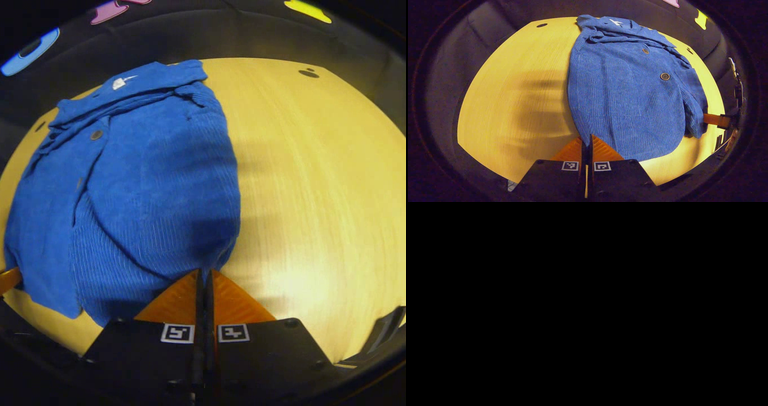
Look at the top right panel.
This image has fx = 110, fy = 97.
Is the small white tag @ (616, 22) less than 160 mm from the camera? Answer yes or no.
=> no
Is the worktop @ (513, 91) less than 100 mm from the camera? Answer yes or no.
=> no
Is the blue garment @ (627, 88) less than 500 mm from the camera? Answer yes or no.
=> yes
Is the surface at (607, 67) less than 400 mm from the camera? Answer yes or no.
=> yes
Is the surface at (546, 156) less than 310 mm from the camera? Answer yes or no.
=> yes
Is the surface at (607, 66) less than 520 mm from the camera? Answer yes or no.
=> yes
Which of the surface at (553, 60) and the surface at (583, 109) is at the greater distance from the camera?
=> surface at (553, 60)
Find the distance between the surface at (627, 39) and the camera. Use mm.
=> 255
